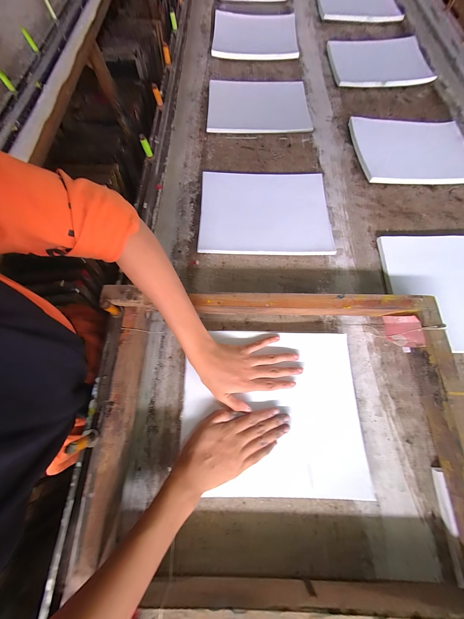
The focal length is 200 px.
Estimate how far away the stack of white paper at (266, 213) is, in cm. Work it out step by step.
Endpoints: (200, 213), (329, 216)
Physical size ~ 28.5 cm
Size in pixels = sqrt((329 - 200)**2 + (216 - 213)**2) = 129 px
Distance from the camera = focal length * physical size / size in pixels = 200 * 28.5 / 129 = 44.2 cm
